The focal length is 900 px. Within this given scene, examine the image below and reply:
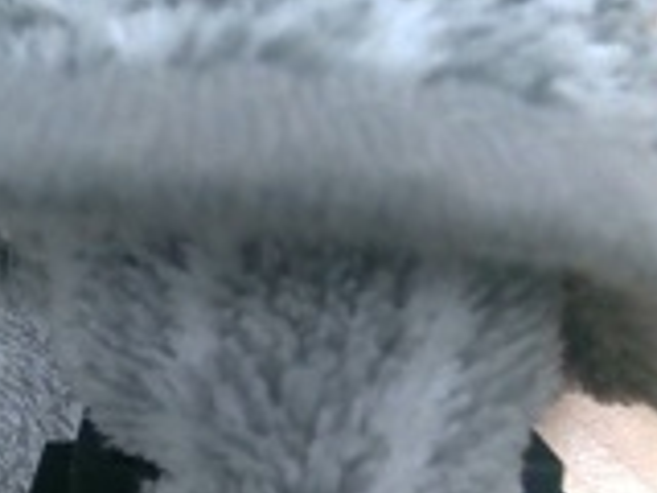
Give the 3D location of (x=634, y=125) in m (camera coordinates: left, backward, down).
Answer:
(-0.022, -0.071, -0.009)

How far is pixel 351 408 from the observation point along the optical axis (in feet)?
0.22

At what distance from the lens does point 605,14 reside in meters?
0.07

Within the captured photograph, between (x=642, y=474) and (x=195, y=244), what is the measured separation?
0.405 ft

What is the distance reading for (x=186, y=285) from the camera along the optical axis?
0.224 feet

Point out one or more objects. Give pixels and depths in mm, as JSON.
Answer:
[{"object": "cloth", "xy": [293, 158], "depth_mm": 65}]

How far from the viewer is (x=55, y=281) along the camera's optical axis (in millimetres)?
72

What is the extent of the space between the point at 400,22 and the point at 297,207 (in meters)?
0.02

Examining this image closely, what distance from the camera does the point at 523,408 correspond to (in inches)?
2.89

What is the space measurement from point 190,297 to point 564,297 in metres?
0.03

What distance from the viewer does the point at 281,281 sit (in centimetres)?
6.8

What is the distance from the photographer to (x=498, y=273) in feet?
0.23

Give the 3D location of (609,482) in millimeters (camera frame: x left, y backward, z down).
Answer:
(-49, -164, 42)

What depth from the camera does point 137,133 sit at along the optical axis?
0.07m
